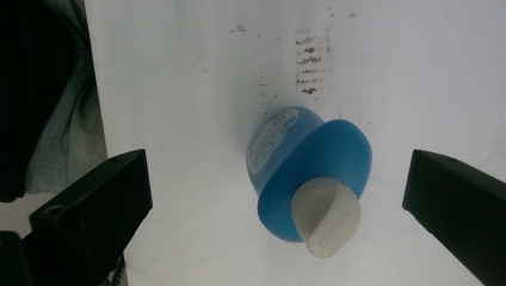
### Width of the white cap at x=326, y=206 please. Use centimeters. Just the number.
3.1

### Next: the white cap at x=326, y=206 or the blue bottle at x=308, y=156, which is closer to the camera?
white cap

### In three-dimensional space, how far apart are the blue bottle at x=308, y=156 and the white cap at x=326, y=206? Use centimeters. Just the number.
3.5

